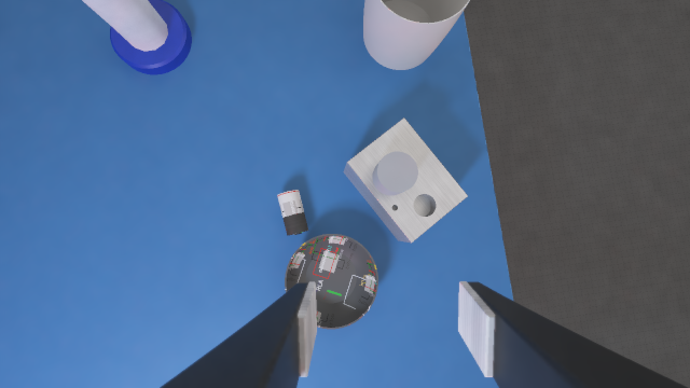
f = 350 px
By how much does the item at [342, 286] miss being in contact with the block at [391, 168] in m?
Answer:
0.039 metres.
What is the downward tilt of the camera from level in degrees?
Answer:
84 deg.
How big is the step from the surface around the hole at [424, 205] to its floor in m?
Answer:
0.018 metres.
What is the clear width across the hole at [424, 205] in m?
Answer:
0.024 metres.
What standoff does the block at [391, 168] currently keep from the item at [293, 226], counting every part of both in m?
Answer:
0.059 metres.
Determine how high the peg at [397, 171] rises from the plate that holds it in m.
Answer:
0.035 metres.
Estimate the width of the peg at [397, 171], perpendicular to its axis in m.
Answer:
0.040 metres.
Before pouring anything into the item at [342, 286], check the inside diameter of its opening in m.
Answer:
0.101 metres.
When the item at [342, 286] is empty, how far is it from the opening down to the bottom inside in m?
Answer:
0.028 metres.
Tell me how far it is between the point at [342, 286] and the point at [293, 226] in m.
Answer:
0.092 metres.
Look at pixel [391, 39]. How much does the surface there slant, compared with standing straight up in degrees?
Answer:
2 deg.
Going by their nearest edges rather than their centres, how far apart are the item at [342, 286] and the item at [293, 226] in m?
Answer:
0.013 metres.
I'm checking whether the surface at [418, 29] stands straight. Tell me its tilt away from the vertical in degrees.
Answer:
0 deg.
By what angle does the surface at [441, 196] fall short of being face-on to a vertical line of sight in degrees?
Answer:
1 deg.
